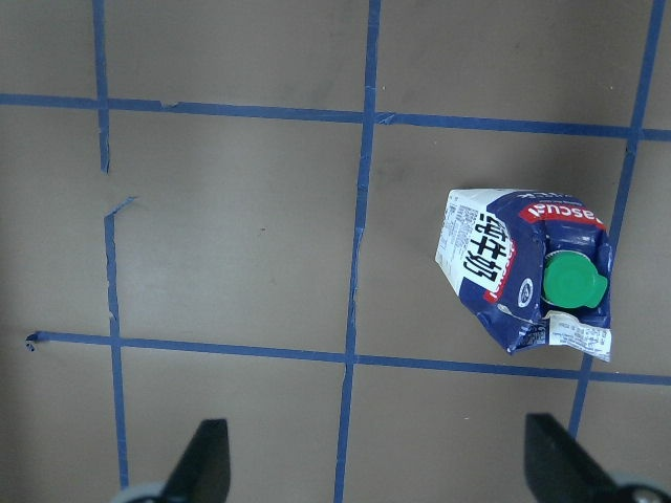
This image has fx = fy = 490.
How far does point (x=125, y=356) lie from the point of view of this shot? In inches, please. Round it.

approximately 20 inches

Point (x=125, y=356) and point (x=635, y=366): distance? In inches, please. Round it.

approximately 20 inches

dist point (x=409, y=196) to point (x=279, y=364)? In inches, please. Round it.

approximately 8 inches

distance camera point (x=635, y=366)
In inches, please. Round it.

approximately 19 inches

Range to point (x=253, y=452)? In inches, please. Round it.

approximately 21 inches

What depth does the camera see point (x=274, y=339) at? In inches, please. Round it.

approximately 19 inches

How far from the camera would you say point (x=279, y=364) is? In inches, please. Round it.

approximately 20 inches

